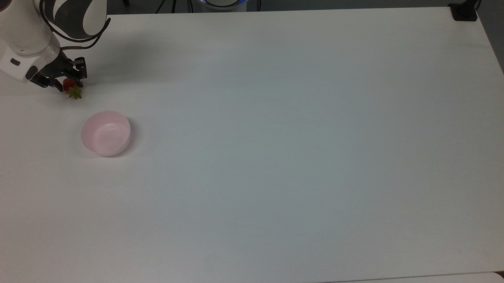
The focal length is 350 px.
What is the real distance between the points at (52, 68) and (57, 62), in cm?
1.7
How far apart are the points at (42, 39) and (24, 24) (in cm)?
6.5
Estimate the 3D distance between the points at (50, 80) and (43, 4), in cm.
25.2
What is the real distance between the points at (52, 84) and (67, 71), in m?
0.07
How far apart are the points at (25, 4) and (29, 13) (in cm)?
1.7
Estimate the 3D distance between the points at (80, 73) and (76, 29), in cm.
25.6
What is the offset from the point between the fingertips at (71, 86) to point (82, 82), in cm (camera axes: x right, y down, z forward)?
3.6, -0.8, -1.0
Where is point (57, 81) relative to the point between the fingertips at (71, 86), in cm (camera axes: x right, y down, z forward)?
-1.9, -0.7, -3.3
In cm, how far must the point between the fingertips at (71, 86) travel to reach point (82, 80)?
4.0
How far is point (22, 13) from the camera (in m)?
0.64
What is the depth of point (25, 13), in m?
0.64
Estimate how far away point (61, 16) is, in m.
0.67
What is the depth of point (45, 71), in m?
0.80
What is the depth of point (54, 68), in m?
0.80
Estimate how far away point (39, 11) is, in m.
0.69
